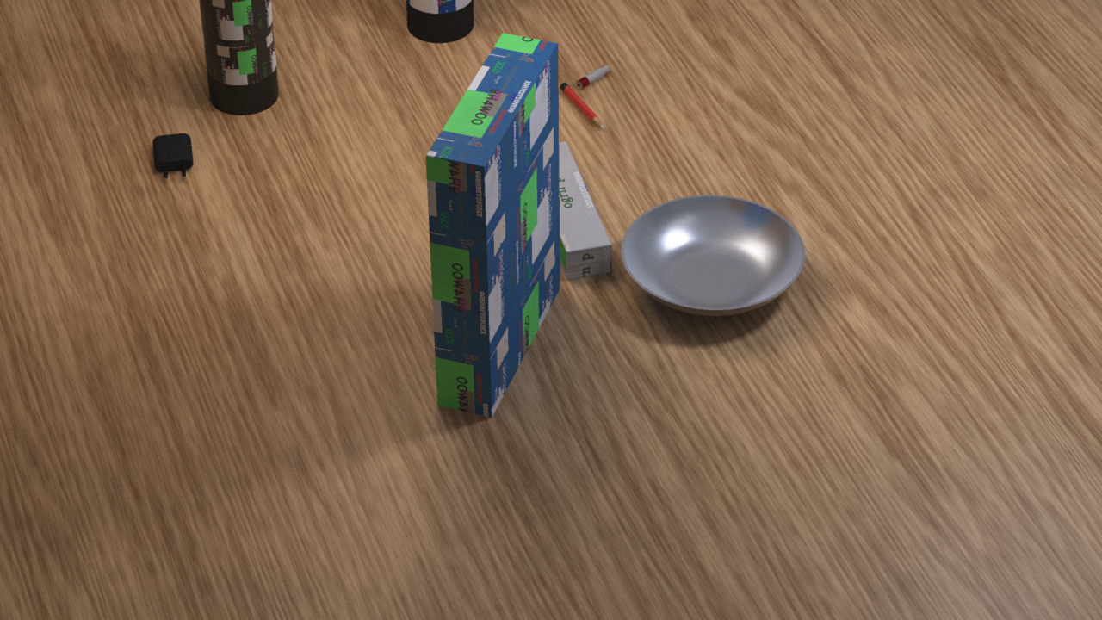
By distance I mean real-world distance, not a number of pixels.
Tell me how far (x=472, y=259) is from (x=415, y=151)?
0.465 m

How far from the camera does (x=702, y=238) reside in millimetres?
2777

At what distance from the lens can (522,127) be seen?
2481 mm

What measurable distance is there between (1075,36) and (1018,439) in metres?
0.683

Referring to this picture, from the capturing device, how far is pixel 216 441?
2.563 metres

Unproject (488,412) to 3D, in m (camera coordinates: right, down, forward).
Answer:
(-0.059, 0.097, 2.581)

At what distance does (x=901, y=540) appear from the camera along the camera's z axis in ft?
8.055

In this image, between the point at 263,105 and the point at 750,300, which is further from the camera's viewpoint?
the point at 263,105

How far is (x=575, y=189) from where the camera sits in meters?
2.796

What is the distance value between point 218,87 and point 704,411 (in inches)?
27.79

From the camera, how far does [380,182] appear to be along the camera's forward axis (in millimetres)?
2868

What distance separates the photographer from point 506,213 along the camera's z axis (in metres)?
2.490

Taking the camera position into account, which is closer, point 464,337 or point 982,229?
point 464,337

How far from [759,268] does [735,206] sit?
75 mm

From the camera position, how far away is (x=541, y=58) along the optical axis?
2520 millimetres

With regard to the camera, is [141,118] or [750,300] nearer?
[750,300]

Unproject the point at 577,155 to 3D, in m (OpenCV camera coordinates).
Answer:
(0.028, -0.165, 2.902)
